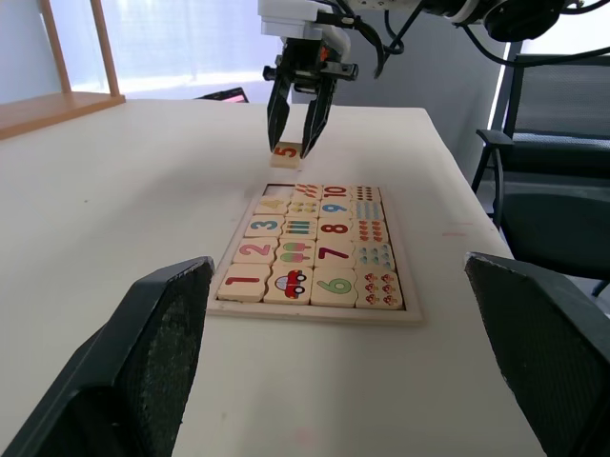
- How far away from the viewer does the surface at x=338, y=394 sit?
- 0.174 metres
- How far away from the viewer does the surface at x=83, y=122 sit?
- 0.620 metres
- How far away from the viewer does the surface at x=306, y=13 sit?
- 0.311 metres
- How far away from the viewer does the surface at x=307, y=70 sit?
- 0.370 metres
